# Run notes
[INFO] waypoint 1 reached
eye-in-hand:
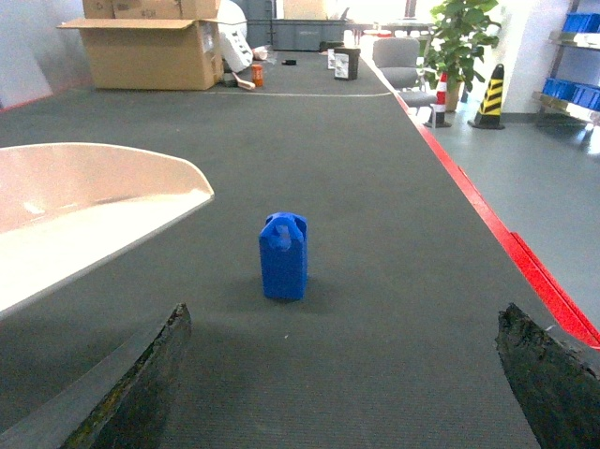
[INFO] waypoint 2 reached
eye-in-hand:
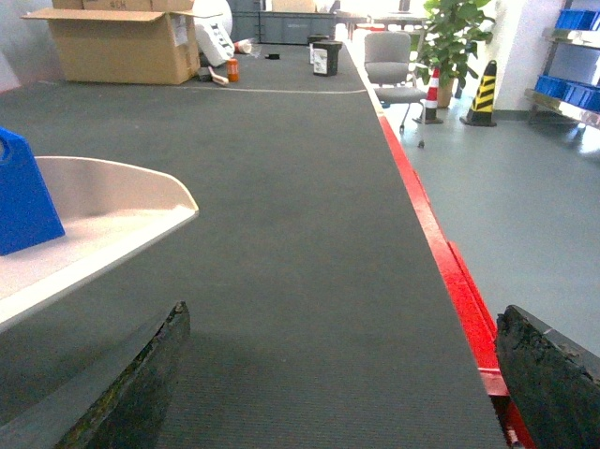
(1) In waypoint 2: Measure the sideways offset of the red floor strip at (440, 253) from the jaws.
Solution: 16.9 cm right.
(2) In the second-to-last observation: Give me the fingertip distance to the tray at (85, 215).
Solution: 32.5 cm.
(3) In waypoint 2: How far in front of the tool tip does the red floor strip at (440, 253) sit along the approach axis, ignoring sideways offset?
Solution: 35.8 cm.
